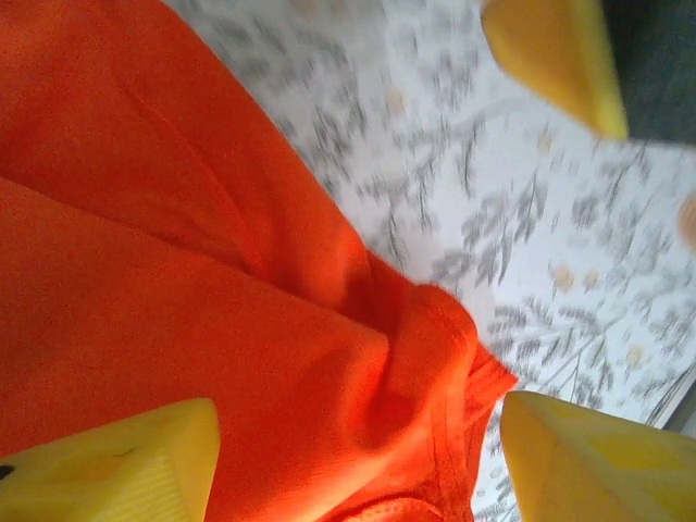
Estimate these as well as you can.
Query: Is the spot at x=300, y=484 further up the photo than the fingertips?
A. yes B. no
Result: B
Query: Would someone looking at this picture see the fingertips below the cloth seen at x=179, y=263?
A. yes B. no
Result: A
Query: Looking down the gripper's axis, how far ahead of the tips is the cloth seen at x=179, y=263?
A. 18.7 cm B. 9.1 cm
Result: B
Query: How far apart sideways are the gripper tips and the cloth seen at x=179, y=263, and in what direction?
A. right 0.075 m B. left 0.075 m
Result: B
